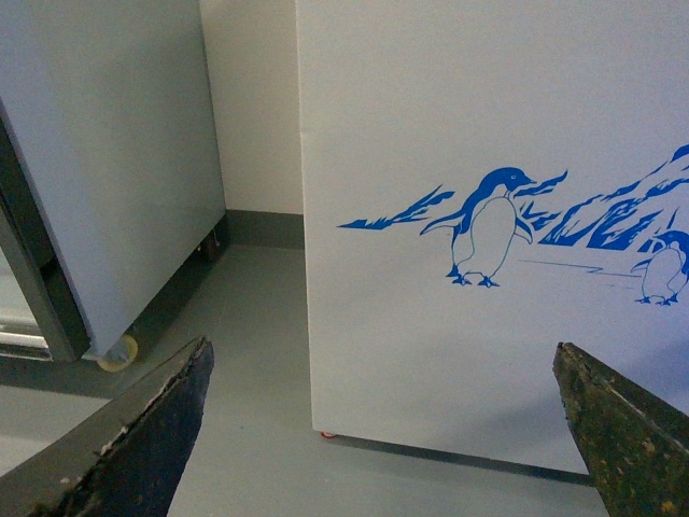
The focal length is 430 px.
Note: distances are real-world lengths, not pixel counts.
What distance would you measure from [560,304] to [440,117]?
21.1cm

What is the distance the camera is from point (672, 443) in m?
0.069

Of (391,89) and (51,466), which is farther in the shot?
(391,89)

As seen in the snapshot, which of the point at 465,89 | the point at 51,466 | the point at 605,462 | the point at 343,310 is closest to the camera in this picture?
the point at 51,466

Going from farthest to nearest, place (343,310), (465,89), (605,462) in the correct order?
(343,310), (465,89), (605,462)

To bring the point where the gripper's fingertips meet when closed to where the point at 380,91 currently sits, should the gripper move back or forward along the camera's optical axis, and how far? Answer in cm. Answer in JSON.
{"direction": "forward", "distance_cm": 23.8}

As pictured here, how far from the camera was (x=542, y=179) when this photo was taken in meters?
0.351

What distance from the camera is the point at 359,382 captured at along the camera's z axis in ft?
1.707

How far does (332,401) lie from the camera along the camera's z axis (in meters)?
0.554

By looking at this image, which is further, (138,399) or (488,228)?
(488,228)

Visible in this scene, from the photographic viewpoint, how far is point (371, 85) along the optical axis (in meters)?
0.339

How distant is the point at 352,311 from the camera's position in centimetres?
45.9

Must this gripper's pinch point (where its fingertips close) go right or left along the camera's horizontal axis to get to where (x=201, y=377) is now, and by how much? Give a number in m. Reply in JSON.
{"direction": "left", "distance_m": 0.040}

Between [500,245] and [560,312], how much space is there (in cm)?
9.6

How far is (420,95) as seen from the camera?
33.6cm

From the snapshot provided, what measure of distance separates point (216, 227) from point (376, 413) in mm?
733

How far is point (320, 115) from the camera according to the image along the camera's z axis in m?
0.359

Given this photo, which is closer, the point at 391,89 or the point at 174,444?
the point at 174,444

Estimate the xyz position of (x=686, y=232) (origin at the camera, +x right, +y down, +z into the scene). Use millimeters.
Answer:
(281, -27, 349)

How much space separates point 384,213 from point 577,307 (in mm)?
204

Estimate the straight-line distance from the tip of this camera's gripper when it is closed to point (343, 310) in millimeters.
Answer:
361

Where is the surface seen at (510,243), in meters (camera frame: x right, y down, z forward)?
(0.150, -0.019, 0.385)

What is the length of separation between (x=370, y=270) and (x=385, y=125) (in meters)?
0.142

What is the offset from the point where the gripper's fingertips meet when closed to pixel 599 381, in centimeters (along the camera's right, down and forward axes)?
(4.1, 0.2, -1.8)

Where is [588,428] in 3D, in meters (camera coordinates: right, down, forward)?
(0.049, 0.033, 0.086)

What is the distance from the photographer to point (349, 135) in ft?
1.188

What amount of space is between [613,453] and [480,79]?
0.996 ft
